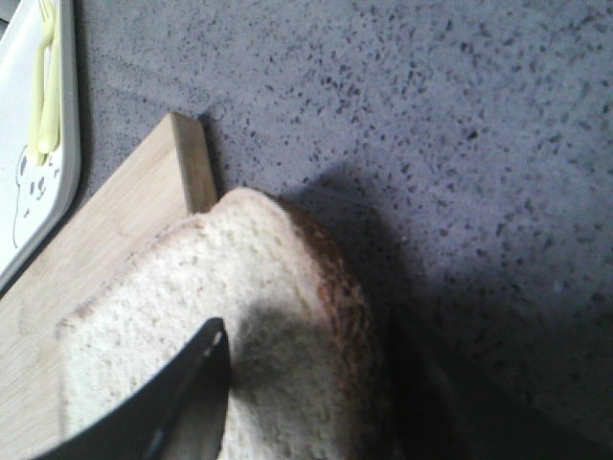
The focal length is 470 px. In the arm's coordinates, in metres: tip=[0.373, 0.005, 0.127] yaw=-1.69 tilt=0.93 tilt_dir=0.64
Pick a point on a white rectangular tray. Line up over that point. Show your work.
White rectangular tray: pixel (36, 195)
Where the gripper would land: (315, 348)
Offset right in the picture ≈ -0.291 m
Offset up in the picture ≈ 0.110 m
Picture right, in the arm's axes = (cos(yaw), sin(yaw)) = (cos(-1.69), sin(-1.69)) = (-0.119, -0.993)
Picture up, in the arm's axes = (-sin(yaw), cos(yaw)) = (0.993, -0.119)
Move = offset right · picture right + offset up · picture up = -0.291 · (-0.119, -0.993) + 0.110 · (0.993, -0.119) = (0.144, 0.276) m
Goal = tip + move = (0.373, 0.005) + (0.144, 0.276) = (0.517, 0.281) m
Length of the move = √(0.144² + 0.276²) = 0.311 m
Lined up before the move (within 0.02 m)? 0.311 ≥ 0.02, so no
